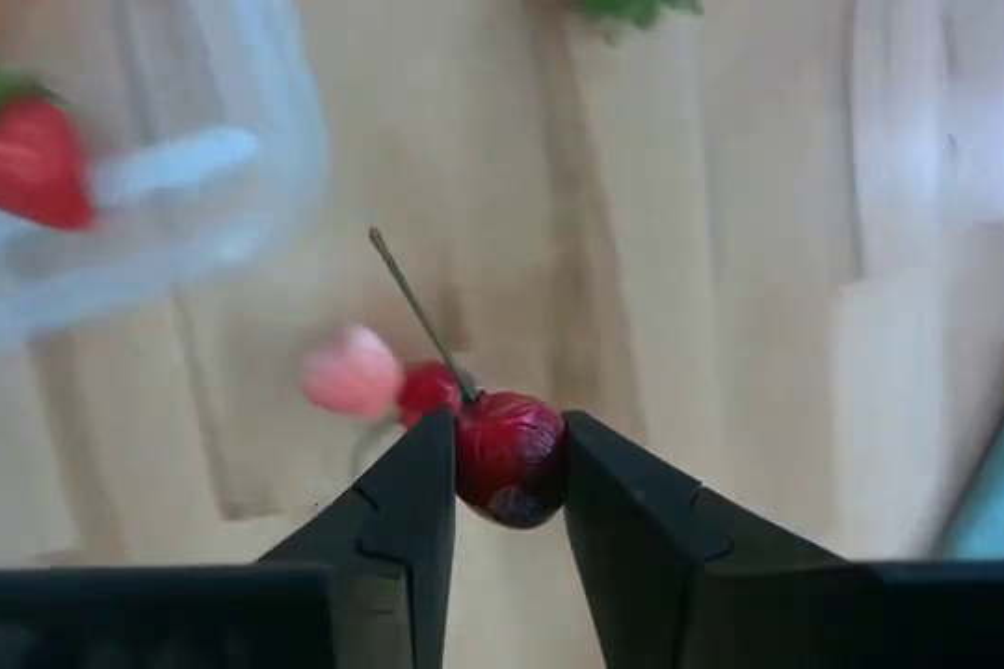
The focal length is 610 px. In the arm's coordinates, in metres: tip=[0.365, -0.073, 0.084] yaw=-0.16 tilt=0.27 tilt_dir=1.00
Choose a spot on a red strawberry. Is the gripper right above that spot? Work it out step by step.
Red strawberry: at (17, 164)
Going straight down, the gripper lands at: (522, 434)
Offset right in the picture ≈ -0.115 m
Offset up in the picture ≈ 0.055 m
Picture right, in the arm's axes = (cos(yaw), sin(yaw)) = (cos(-0.16), sin(-0.16)) = (0.987, -0.159)
Picture up, in the arm's axes = (-sin(yaw), cos(yaw)) = (0.159, 0.987)
Move = offset right * picture right + offset up * picture up = -0.115 * (0.987, -0.159) + 0.055 * (0.159, 0.987) = (-0.105, 0.073) m
Target = tip + move = (0.365, -0.073) + (-0.105, 0.073) = (0.260, 0.000) m
Distance to move = sqrt((-0.105)^2 + 0.073^2) = 0.128 m
Lined up (within 0.02 m)? 0.128 >= 0.02, so no
